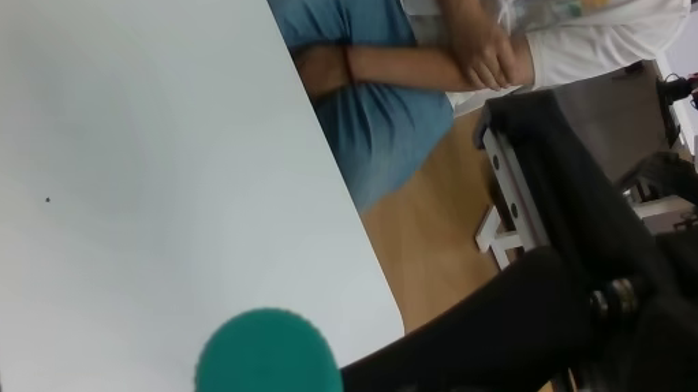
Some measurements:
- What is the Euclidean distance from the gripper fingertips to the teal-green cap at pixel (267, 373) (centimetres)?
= 1.5
